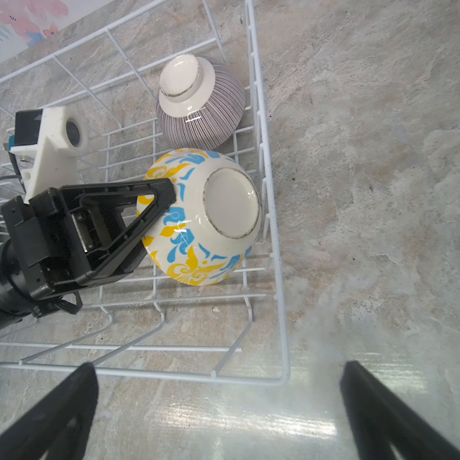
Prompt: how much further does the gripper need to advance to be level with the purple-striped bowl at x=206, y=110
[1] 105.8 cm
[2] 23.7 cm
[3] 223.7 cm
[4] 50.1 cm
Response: 2

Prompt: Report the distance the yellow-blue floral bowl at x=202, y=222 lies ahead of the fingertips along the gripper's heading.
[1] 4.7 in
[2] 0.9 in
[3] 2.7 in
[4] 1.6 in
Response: 1

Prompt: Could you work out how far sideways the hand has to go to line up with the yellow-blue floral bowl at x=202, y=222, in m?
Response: 0.011 m left

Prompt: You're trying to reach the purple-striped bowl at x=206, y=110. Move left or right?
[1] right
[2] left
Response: 2

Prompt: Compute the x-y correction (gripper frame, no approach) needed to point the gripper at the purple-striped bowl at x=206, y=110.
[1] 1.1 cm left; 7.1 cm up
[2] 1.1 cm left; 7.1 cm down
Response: 1

